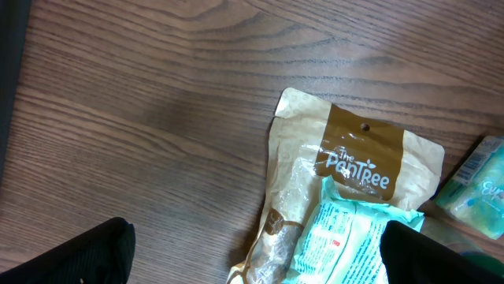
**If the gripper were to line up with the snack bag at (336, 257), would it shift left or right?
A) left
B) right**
B

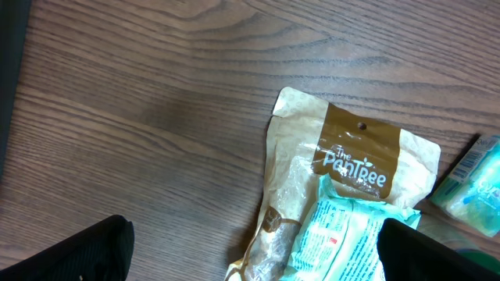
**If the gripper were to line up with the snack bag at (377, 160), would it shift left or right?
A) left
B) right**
B

